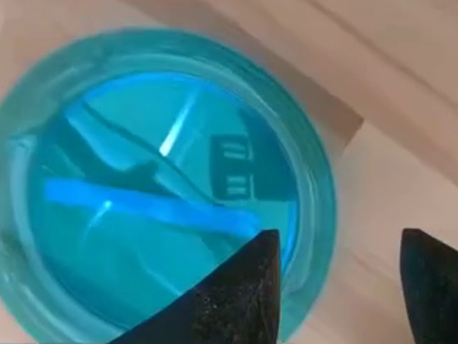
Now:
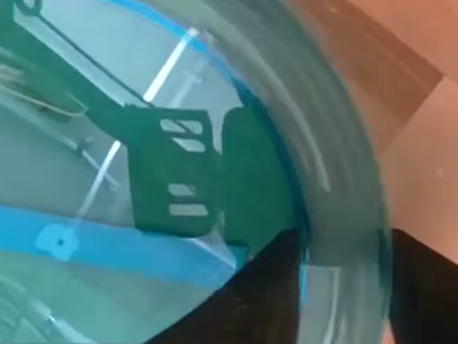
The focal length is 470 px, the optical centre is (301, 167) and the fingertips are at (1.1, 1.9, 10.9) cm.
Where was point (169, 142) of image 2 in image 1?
[224, 154]
